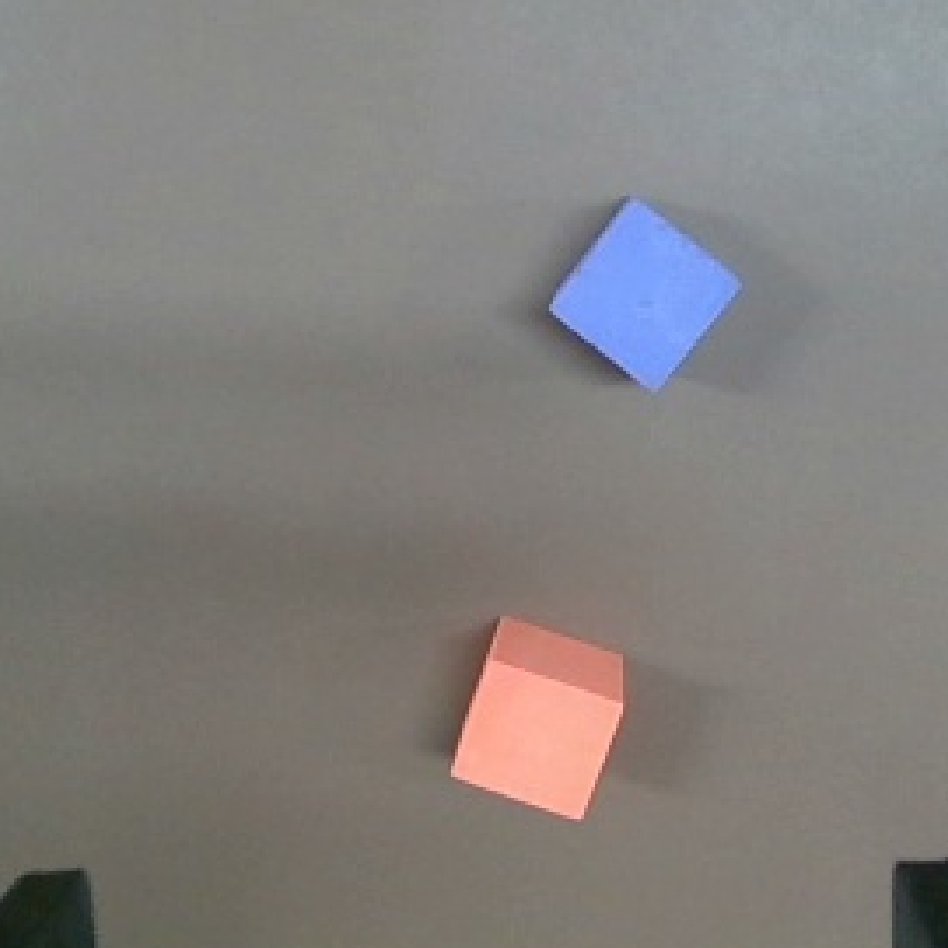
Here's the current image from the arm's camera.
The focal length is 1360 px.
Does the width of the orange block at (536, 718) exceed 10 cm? Nope.
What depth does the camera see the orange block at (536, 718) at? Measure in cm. 60.1 cm.
